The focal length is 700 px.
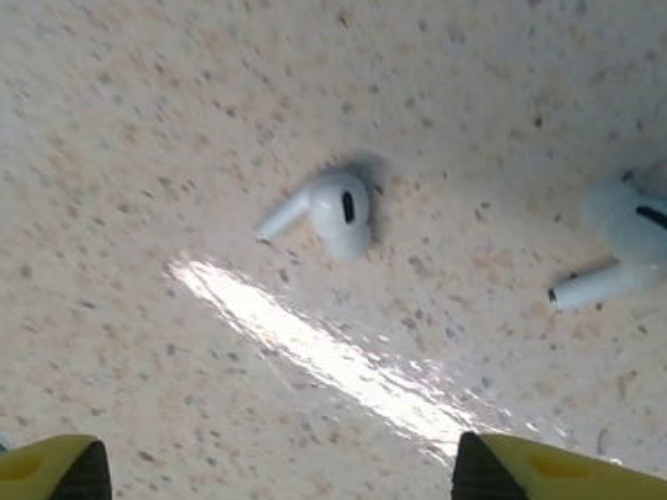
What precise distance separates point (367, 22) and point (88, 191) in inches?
4.02

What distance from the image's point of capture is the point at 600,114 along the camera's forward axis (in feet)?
0.51

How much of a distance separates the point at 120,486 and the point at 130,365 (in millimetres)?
42

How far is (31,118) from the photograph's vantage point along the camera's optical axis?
21.7cm

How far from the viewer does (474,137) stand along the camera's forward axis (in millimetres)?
166

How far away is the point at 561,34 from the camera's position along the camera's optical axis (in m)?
0.15

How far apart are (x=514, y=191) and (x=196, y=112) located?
0.292ft

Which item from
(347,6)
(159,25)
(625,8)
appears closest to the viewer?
(625,8)

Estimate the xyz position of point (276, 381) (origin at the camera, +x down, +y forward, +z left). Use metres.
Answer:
(0.037, 0.196, 0.016)

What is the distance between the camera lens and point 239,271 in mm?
195

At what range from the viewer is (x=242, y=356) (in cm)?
19.9

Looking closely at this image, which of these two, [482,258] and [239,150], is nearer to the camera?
[482,258]

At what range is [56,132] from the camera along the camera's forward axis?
21.4 cm

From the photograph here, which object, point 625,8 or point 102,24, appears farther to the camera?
point 102,24

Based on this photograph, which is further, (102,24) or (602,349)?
(102,24)

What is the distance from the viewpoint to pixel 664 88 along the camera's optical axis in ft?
0.49

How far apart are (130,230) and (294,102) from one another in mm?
67

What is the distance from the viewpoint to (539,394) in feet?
0.56

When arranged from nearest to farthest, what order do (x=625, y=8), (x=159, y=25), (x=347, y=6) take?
(x=625, y=8), (x=347, y=6), (x=159, y=25)

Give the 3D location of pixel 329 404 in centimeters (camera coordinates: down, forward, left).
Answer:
(4.1, 19.1, 0.1)

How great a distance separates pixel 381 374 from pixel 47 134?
5.08 inches

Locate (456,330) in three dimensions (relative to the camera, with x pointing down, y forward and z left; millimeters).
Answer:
(19, 174, -30)

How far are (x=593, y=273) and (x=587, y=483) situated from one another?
0.297 ft
